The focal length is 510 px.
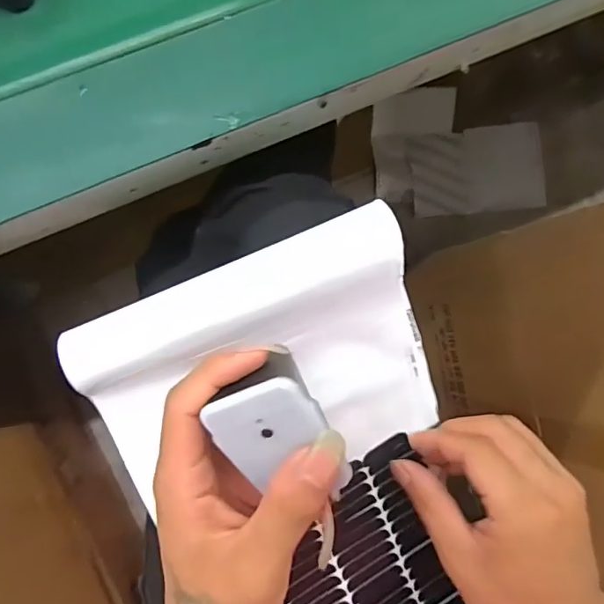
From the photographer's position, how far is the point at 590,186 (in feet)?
3.670

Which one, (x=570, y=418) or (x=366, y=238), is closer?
(x=366, y=238)

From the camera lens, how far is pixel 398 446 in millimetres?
315

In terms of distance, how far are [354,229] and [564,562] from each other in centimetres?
18.8

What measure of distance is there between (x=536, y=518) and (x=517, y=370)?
433 millimetres

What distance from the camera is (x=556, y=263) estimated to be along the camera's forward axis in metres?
0.559

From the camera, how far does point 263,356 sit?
0.694 feet

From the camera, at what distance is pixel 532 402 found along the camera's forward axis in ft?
2.085

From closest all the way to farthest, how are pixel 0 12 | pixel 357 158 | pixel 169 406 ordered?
pixel 169 406 → pixel 0 12 → pixel 357 158

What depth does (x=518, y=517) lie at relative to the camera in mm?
254

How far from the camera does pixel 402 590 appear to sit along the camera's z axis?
331 mm

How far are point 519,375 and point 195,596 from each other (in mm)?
543

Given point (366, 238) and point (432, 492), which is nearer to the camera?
point (366, 238)

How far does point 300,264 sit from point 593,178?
108.1 centimetres

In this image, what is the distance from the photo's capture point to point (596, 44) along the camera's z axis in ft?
3.168

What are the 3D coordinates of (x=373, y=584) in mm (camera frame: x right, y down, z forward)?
(43, 179, 324)

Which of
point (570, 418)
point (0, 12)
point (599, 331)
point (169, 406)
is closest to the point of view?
point (169, 406)

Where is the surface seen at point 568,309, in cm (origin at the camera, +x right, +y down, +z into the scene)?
(27.1, 0.9, 55.5)

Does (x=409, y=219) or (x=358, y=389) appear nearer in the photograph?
(x=358, y=389)

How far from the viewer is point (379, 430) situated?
0.307 metres

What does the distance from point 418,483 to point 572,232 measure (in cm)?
35.2

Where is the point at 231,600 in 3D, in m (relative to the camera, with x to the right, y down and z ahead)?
(-0.029, 0.120, 0.200)

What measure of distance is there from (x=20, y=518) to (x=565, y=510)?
58.8 cm
